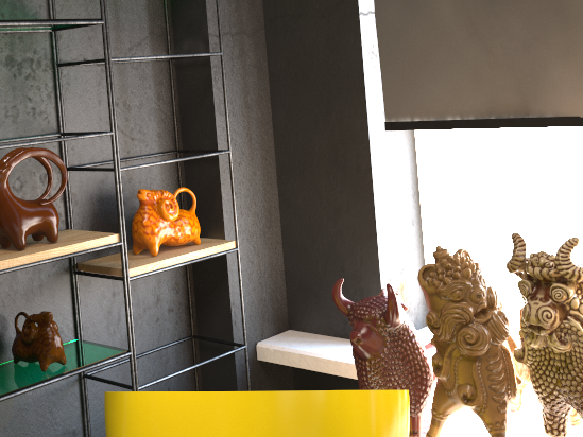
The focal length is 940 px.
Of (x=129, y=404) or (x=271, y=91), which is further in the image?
(x=271, y=91)

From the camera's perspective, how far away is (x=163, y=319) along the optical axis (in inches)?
133

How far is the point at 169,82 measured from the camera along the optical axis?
3.34 metres

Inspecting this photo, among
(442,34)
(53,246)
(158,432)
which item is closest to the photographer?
(158,432)

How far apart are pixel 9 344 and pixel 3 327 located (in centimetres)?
6

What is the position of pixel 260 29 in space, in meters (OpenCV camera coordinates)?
(-0.11, -0.70, 3.42)

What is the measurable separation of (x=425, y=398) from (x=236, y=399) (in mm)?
693

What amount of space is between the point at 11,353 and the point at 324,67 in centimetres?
140

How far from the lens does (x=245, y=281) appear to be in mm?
3423

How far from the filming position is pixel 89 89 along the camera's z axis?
307 cm

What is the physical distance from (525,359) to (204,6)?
1.63 meters

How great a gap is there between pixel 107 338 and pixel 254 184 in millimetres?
748

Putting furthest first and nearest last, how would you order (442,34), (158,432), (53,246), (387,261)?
(387,261) → (442,34) → (53,246) → (158,432)

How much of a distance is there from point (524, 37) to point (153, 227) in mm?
1305

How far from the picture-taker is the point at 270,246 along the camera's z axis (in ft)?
11.5

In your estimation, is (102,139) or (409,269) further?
(409,269)

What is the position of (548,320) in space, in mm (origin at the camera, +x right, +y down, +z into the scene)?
(568, 222, 2155)

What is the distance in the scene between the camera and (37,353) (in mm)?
2760

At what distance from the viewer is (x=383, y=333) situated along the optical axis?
2.48 metres

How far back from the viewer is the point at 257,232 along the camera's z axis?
136 inches

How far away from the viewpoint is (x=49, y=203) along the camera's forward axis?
9.07ft

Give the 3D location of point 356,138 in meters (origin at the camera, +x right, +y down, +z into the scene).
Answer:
(0.22, -0.28, 3.26)

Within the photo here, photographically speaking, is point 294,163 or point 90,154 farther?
point 294,163
